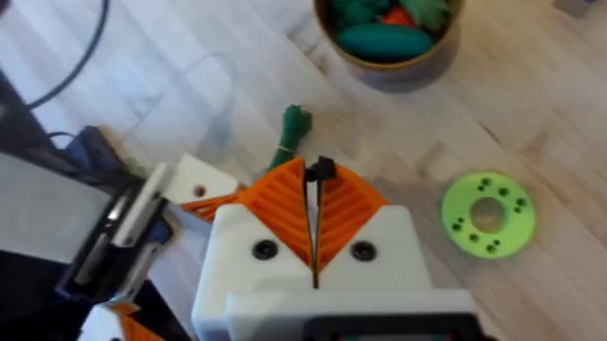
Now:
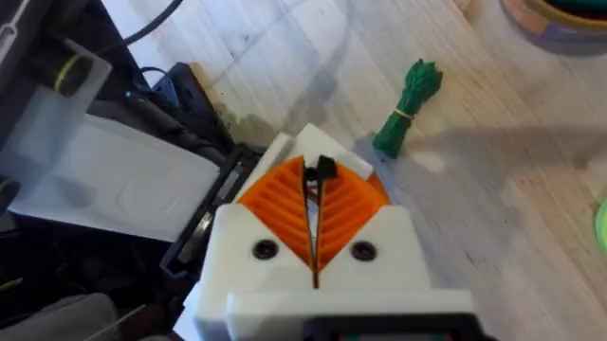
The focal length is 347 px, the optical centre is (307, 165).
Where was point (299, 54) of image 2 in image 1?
[196, 109]
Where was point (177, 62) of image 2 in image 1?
[86, 126]
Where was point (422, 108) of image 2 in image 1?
[300, 143]
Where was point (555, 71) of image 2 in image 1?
[388, 105]
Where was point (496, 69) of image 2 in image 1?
[349, 108]
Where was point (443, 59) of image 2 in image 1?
[310, 104]
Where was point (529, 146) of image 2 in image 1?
[381, 163]
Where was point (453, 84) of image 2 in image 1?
[321, 123]
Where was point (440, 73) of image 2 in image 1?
[309, 115]
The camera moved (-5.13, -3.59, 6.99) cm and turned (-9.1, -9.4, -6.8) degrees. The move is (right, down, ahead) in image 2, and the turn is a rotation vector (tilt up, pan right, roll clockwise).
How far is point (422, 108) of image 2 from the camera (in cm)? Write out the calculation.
Match in image 1: (300, 143)
Lens distortion: small
With the camera's turn undone = (300, 143) rotated by (9.1, 9.4, 6.8) degrees = (364, 89)
Parallax in x = 364 - 422 = -58 px
Pixels from centre = 364 - 307 = 57 px
Depth = (focal length × move right - pixels from centre × move ahead) / parallax = (347 × (-5.13) - 57 × 6.99) / (-58) = (-1780.11 - 398.43) / (-58) = -2178.54 / (-58) = 37.6 cm
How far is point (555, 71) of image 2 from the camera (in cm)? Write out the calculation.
Match in image 1: (388, 105)
Lens distortion: small
With the camera's turn undone = (388, 105) rotated by (9.1, 9.4, 6.8) degrees = (467, 56)
Parallax in x = 467 - 555 = -88 px
Pixels from centre = 467 - 307 = 160 px
Depth = (focal length × move right - pixels from centre × move ahead) / parallax = (347 × (-5.13) - 160 × 6.99) / (-88) = (-1780.11 - 1118.4) / (-88) = -2898.51 / (-88) = 32.9 cm
